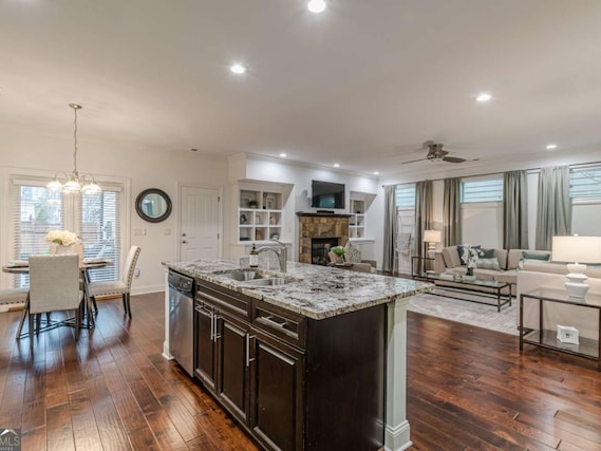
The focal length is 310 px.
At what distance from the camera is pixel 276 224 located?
727 cm

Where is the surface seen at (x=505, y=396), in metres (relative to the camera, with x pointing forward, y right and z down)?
(2.42, 1.55, 1.29)

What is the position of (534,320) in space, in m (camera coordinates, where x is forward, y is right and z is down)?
(3.69, 2.69, 1.09)

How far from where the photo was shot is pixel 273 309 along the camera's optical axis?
1.68 metres

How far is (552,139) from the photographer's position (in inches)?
208

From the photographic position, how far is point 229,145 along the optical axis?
5520 mm

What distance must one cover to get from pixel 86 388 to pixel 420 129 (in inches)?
192

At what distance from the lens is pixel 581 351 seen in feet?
10.1

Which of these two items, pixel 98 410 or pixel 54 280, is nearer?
pixel 98 410

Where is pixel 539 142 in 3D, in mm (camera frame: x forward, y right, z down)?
(5409, 4004, -1402)

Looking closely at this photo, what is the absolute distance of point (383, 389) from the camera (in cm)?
184

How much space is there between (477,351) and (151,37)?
13.5 ft

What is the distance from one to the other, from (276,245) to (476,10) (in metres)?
5.05

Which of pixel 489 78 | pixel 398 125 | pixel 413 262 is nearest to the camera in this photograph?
pixel 489 78

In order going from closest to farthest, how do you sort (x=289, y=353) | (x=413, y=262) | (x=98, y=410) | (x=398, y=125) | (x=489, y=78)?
(x=289, y=353) < (x=98, y=410) < (x=489, y=78) < (x=398, y=125) < (x=413, y=262)

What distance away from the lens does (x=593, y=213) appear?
18.7 feet

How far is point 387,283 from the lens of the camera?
209 centimetres

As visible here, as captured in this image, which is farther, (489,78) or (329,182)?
(329,182)

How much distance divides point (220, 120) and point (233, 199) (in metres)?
2.54

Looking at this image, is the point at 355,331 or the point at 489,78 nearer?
the point at 355,331

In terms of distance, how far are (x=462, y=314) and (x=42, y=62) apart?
5650 millimetres

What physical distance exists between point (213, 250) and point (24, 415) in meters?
4.53

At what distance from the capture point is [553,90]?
3289 millimetres
